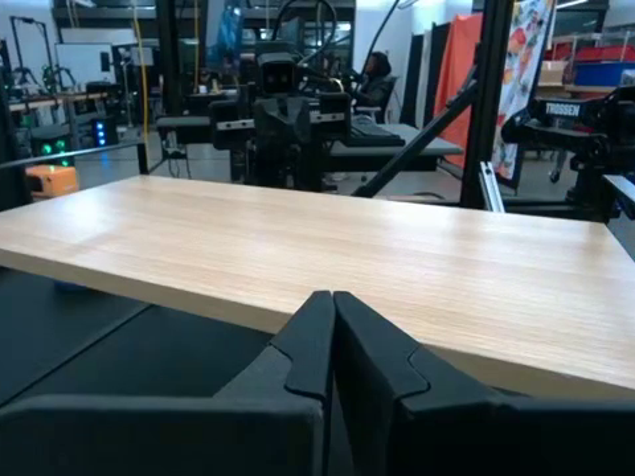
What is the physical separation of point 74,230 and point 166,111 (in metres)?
1.014

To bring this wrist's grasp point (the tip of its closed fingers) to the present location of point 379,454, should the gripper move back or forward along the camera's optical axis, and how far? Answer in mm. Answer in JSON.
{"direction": "back", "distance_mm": 41}

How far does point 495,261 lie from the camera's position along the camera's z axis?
0.773ft

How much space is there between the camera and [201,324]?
0.435m

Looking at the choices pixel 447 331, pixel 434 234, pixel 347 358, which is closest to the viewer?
pixel 347 358

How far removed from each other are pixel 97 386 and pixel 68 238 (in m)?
0.159

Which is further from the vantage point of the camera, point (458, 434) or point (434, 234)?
point (434, 234)

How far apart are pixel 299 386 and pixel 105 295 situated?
49.4cm

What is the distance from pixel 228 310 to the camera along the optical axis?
0.189m

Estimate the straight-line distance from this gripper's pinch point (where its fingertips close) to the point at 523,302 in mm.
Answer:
123

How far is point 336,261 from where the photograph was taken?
232 mm

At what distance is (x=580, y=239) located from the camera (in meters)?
0.270

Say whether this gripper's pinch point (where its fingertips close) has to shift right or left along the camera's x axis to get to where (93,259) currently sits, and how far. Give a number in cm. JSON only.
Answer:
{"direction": "left", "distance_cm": 12.5}

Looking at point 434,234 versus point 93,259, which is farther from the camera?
point 434,234

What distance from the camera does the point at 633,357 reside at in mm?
159

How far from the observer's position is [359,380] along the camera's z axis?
0.260ft

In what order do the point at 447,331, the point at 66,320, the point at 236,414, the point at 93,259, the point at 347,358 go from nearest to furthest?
the point at 236,414 < the point at 347,358 < the point at 447,331 < the point at 93,259 < the point at 66,320

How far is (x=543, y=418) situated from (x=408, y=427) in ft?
0.078

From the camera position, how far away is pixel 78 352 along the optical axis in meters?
0.380

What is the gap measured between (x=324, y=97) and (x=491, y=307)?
0.453m

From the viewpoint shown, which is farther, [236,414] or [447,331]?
[447,331]

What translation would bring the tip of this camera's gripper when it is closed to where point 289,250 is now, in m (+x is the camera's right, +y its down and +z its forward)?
(-0.020, -0.013, 0.132)

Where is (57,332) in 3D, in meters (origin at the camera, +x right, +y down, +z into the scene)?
(-0.265, 0.096, 0.416)

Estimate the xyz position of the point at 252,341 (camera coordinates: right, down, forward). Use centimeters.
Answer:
(-6.4, 10.0, 41.0)

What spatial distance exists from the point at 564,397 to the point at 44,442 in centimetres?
16.3

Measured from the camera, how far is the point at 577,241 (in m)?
0.268

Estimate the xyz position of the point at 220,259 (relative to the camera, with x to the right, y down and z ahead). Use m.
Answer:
(-0.053, 0.012, 0.228)
